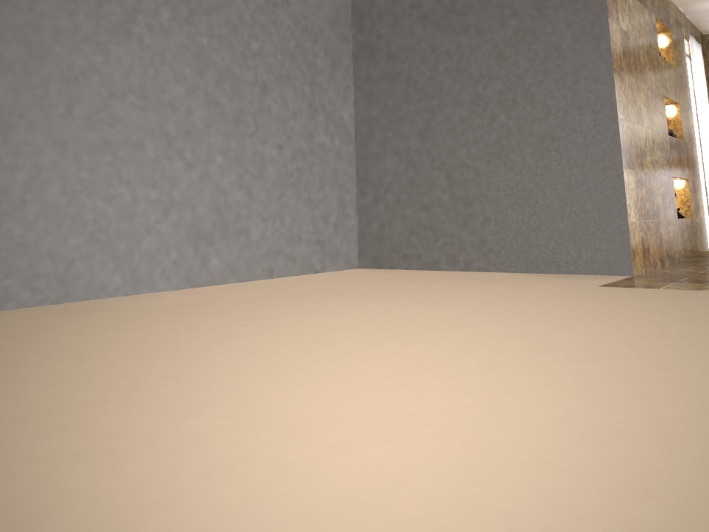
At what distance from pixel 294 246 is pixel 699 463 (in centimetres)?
418

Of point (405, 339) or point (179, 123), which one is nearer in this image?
point (405, 339)

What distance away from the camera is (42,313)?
333 cm

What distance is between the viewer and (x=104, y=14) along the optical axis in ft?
12.3

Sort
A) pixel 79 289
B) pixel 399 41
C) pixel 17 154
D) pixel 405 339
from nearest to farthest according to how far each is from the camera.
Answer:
1. pixel 405 339
2. pixel 17 154
3. pixel 79 289
4. pixel 399 41

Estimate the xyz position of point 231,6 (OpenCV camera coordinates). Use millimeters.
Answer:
(-940, -1927, 4526)

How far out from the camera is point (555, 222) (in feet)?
15.2

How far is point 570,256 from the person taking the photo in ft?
15.1

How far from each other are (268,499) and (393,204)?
4568 mm

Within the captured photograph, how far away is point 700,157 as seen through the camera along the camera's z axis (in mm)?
7167

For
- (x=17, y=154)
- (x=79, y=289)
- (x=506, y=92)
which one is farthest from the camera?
(x=506, y=92)

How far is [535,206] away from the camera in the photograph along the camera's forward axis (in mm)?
4721

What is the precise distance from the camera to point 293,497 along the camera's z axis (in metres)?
1.06

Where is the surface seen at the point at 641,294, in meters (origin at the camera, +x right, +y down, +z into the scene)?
(1.46, 0.14, 3.36)

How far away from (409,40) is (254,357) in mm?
3963

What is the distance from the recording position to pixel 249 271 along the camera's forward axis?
4802mm

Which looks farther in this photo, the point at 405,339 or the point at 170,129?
the point at 170,129

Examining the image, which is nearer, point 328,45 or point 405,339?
point 405,339

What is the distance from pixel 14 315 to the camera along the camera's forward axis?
10.8 ft

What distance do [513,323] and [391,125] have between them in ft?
10.6

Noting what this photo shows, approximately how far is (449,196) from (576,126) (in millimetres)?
1172

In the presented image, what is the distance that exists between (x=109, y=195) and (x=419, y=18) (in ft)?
9.72

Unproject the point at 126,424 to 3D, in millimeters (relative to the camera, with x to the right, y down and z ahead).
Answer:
(-476, 320, 1441)
